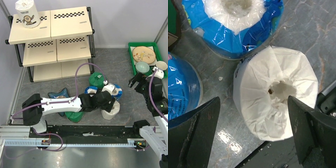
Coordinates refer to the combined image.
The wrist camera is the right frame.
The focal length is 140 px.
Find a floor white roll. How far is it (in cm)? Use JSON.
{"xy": [260, 104], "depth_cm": 15.6}
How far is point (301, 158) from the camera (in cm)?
10.9
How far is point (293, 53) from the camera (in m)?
0.162
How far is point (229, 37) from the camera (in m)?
0.152
